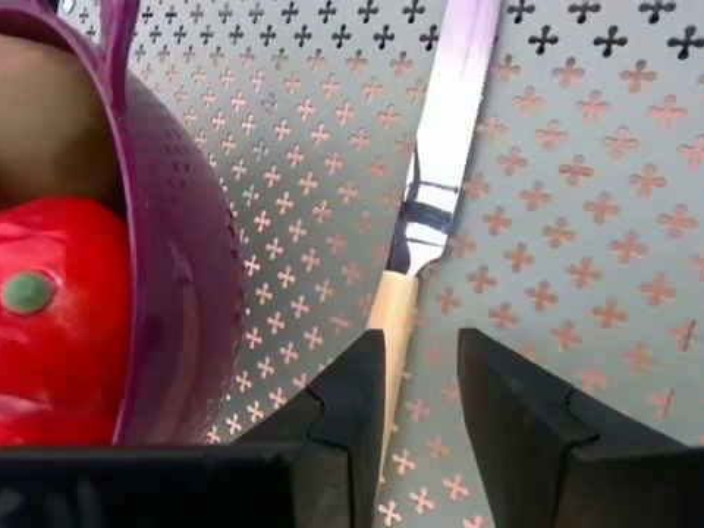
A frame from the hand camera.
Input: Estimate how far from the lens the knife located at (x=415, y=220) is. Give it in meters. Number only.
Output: 0.132
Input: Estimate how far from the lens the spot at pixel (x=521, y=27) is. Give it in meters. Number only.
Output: 0.122
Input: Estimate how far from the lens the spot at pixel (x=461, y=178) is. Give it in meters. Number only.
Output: 0.127
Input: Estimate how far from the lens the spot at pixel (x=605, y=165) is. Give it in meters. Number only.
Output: 0.110
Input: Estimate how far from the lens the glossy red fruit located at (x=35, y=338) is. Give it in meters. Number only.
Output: 0.082
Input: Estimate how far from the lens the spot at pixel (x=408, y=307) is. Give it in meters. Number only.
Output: 0.130
